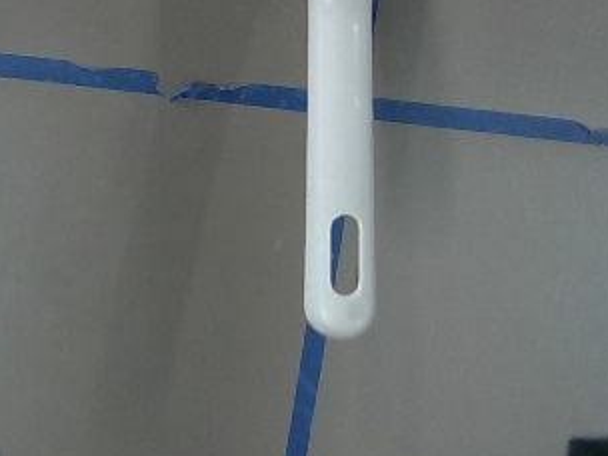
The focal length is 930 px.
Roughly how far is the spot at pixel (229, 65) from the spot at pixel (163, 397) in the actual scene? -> About 6.0 inches.
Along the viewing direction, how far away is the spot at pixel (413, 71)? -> Roughly 15.9 inches.
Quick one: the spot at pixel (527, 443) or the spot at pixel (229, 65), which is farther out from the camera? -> The spot at pixel (527, 443), it's more distant.
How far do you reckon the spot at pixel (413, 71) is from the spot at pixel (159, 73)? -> 4.3 inches
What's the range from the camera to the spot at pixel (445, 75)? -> Depth: 16.0 inches.
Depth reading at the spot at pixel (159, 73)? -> 15.0 inches or so.
